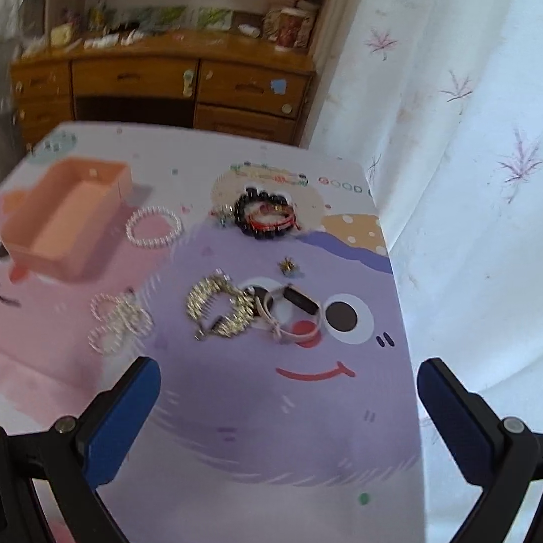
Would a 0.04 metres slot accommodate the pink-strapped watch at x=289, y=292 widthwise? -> nope
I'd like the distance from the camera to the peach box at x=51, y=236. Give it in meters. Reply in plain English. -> Around 0.311 metres.
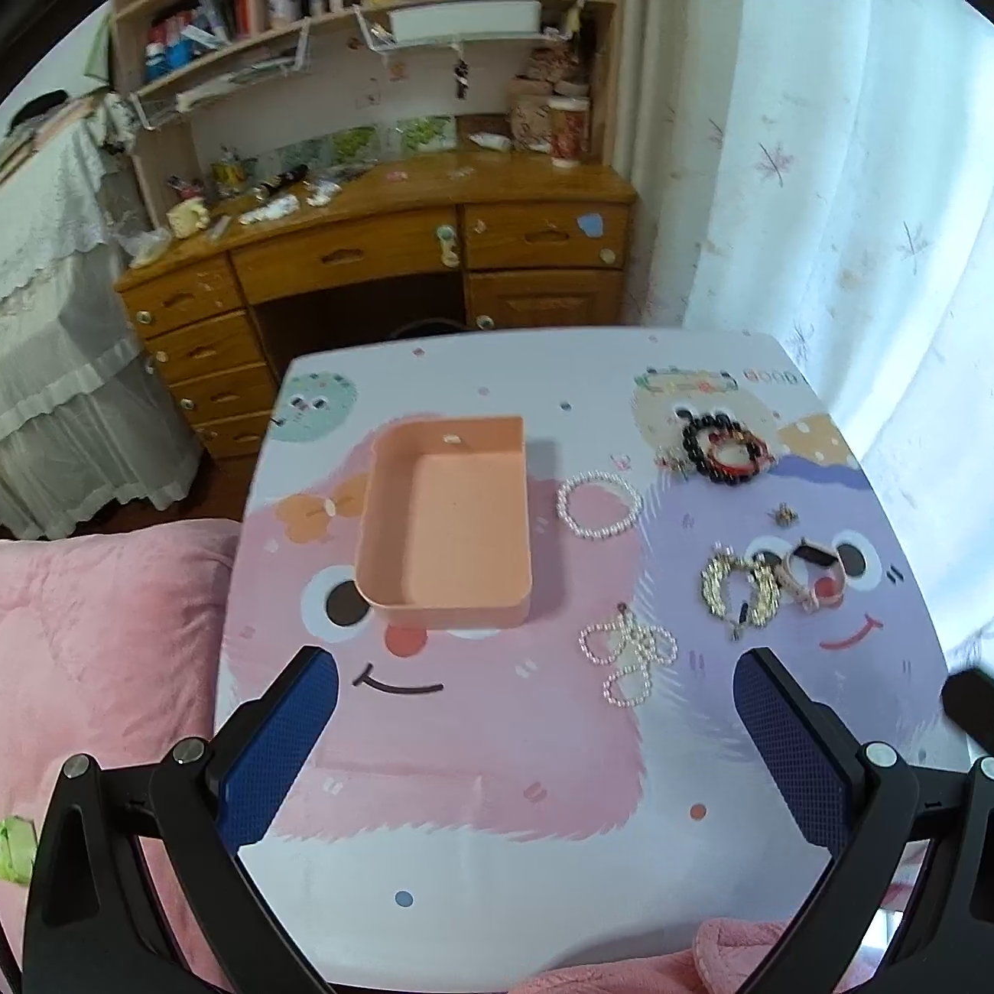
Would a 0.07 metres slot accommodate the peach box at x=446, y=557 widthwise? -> nope
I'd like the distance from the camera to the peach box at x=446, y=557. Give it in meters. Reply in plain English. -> Around 0.379 metres.
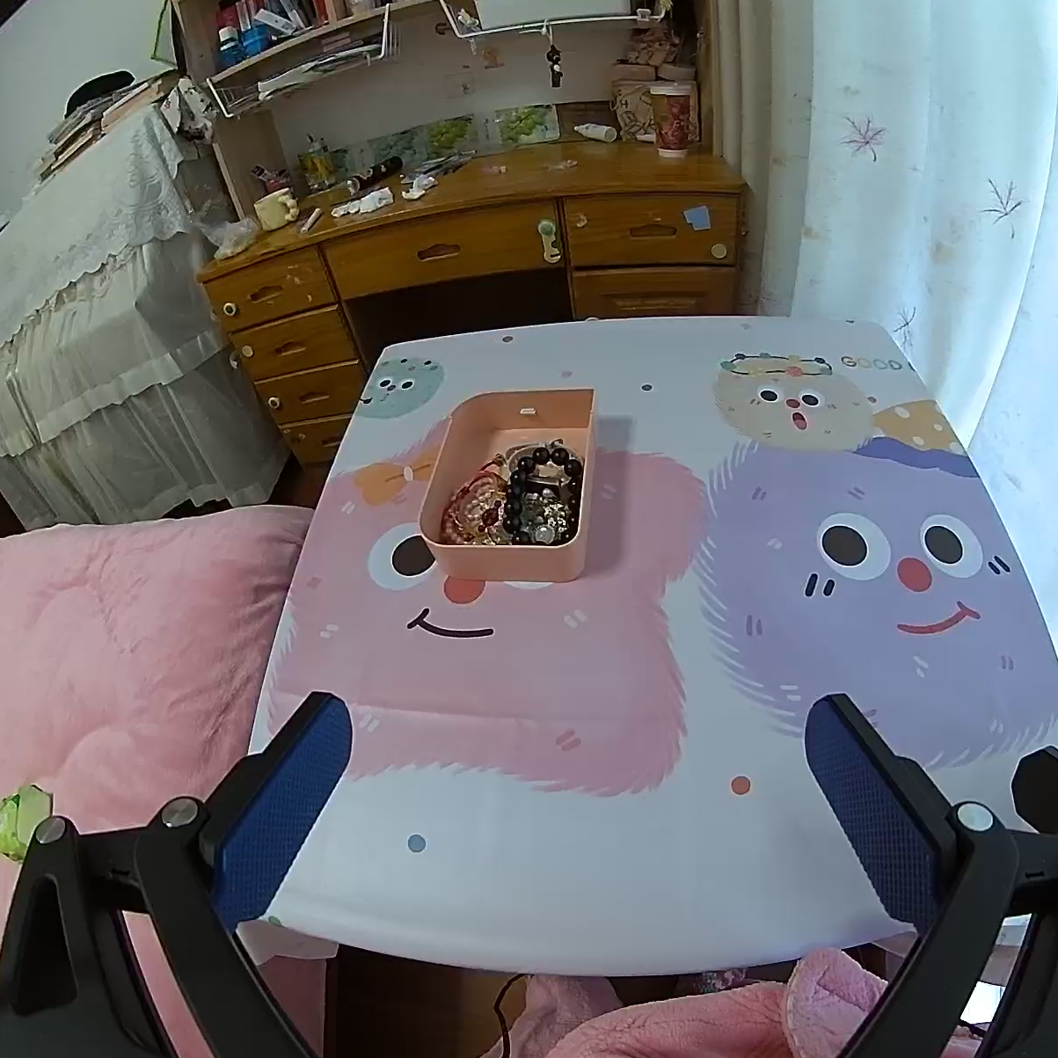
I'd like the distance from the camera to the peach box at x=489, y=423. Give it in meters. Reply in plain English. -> Around 0.511 metres.
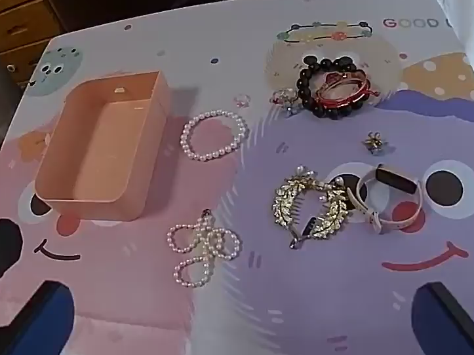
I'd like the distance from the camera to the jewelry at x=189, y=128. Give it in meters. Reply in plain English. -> Around 0.464 metres.
